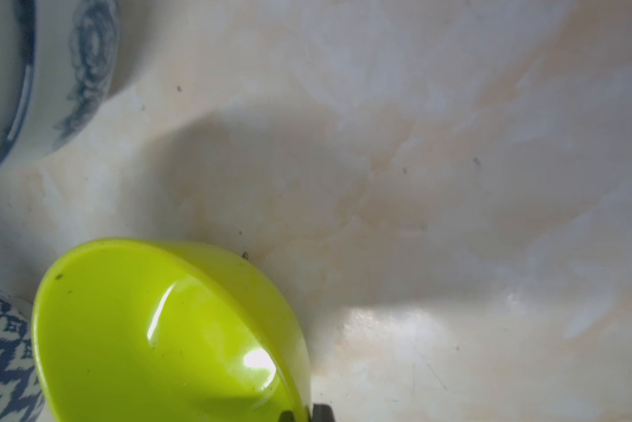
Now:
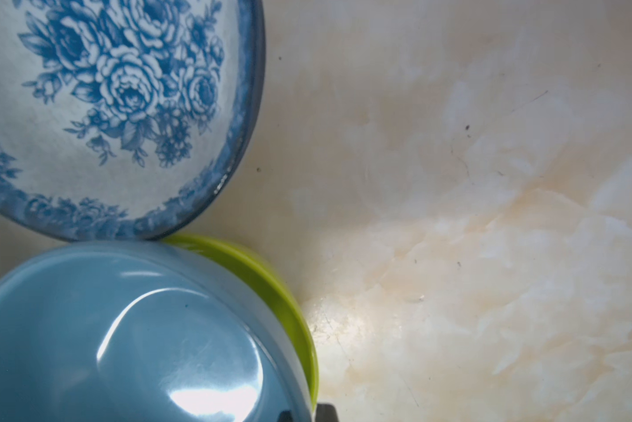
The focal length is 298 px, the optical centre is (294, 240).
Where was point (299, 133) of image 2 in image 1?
[212, 19]
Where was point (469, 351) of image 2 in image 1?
[516, 302]
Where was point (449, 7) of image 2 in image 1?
out of view
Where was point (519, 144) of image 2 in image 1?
out of view
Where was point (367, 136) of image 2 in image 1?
out of view
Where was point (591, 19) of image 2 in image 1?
out of view
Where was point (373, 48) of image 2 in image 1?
out of view
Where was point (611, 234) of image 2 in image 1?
out of view
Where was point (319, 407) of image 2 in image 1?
on the gripper
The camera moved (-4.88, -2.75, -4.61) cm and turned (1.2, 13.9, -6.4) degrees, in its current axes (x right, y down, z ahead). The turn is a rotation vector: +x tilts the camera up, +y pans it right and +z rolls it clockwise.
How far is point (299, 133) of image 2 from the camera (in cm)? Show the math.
Same point in image 1: (212, 19)
Lens distortion: small, but non-square pixels can throw off triangulation
Depth by eye ≈ 14.6 cm
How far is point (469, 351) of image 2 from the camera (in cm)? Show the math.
Same point in image 1: (516, 302)
Lens distortion: small, but non-square pixels can throw off triangulation
Depth by eye ≈ 16.6 cm
